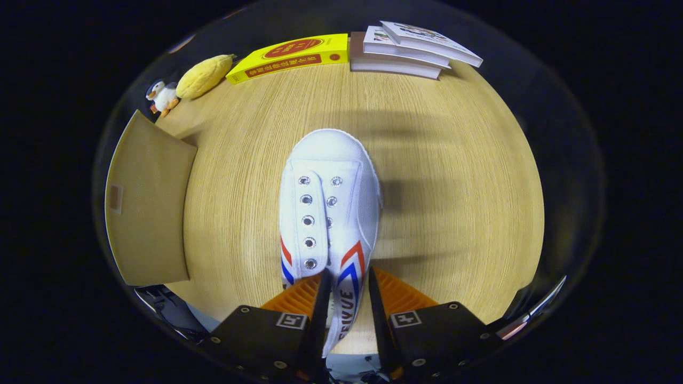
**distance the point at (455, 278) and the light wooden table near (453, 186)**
122 millimetres

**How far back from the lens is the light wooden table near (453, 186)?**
179 millimetres

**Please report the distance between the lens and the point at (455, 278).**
152 millimetres

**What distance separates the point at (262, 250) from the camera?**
171 millimetres

